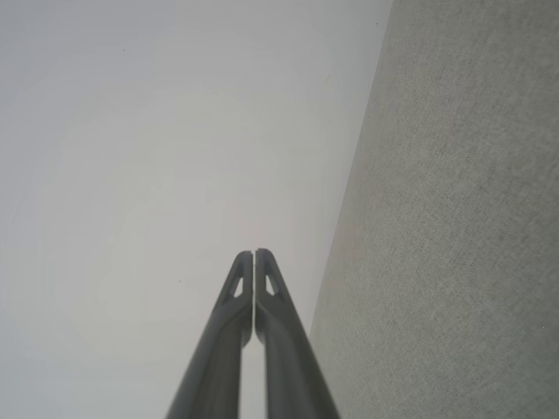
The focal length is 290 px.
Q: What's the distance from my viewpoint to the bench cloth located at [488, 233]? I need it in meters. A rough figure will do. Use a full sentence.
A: The z-distance from the camera to the bench cloth located at [488, 233] is 0.17 m.
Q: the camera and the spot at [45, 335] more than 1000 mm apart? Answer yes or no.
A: no
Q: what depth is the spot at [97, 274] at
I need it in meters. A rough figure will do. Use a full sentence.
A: The distance between the lens and the spot at [97, 274] is 0.59 m.
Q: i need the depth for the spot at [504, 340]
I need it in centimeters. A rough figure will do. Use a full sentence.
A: From where the picture was taken, the spot at [504, 340] is about 16 cm away.
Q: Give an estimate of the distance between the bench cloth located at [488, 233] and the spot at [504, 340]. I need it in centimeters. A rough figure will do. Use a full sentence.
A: distance from the bench cloth located at [488, 233] to the spot at [504, 340] is roughly 6 cm
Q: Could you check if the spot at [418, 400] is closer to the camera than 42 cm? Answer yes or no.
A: yes
